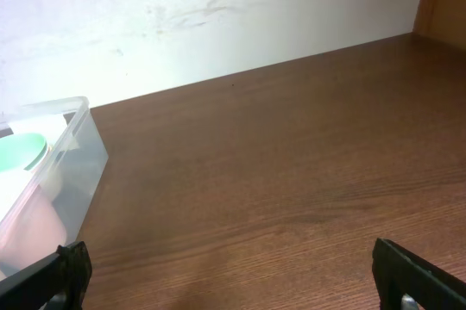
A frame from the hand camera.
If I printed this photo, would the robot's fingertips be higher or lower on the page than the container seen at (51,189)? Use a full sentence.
The robot's fingertips are lower in the photo.

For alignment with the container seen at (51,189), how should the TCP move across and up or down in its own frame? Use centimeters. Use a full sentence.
The alignment correction needed for the container seen at (51,189) in the tool frame is 17.3cm left and 7.6cm down.

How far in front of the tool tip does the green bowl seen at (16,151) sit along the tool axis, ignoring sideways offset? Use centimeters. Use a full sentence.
The fingertips would draw level with the green bowl seen at (16,151) after a forward move of 27.7cm.

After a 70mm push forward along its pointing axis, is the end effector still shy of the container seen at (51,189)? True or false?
True.

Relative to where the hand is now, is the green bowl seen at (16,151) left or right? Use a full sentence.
Relative to my fingers, the green bowl seen at (16,151) is on my left.

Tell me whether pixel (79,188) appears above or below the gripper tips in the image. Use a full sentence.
In the image, pixel (79,188) is above the gripper tips.

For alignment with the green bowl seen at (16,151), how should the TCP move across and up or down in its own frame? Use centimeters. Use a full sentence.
The in-plane displacement from the gripper axis to the green bowl seen at (16,151) amounts to 28.9cm left and 8.5cm down.

